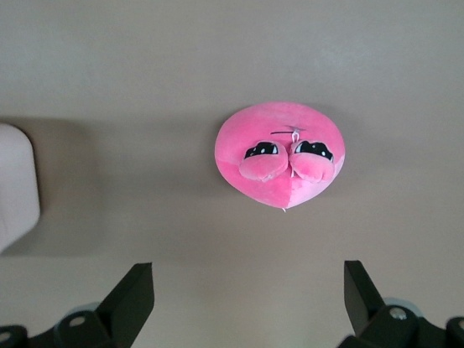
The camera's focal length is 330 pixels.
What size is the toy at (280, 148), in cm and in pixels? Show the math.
Actual span ≈ 15.0 cm
Edge pixels: (255, 199), (302, 105)
Span in pixels = √((302 − 255)² + (199 − 105)²) = 105 px
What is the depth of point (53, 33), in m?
0.521
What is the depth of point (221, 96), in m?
0.538
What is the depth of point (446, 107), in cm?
53.6
